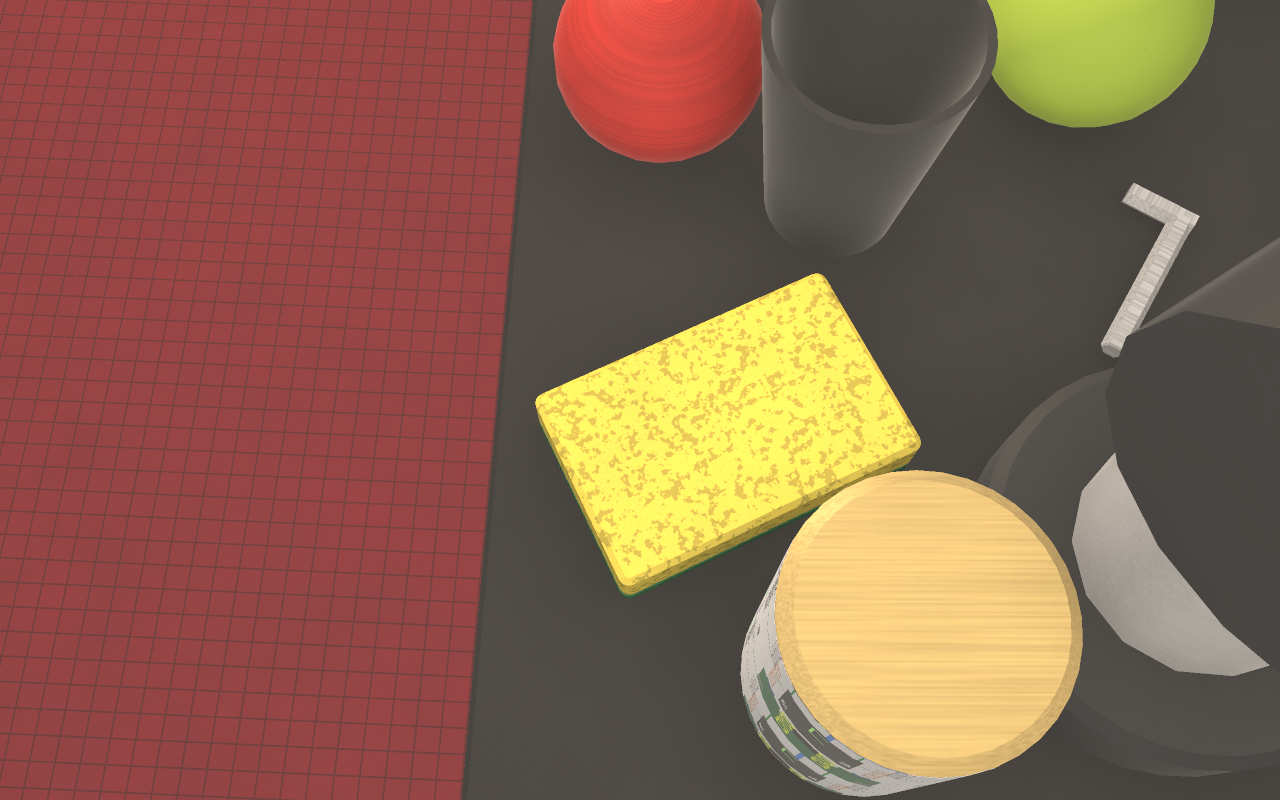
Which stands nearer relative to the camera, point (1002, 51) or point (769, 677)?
point (769, 677)

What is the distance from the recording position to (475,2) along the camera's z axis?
1.248 meters

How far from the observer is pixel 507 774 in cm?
38.2

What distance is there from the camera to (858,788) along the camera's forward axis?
34.4cm

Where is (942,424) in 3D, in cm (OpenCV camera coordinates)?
(10.5, 0.9, 42.3)

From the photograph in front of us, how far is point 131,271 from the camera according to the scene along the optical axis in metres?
1.141

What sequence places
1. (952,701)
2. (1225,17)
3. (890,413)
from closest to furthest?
(952,701), (890,413), (1225,17)

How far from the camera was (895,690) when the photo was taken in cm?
28.4

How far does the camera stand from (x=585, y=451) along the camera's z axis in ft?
1.292

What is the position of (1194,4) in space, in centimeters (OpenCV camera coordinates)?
(18.5, -13.2, 40.7)

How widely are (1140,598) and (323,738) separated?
0.798 meters

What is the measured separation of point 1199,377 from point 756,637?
147mm

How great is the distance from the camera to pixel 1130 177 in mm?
458

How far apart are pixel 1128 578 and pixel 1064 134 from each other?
0.198 meters

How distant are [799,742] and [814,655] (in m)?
0.051

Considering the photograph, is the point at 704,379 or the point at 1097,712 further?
the point at 704,379

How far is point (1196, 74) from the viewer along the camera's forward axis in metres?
0.474
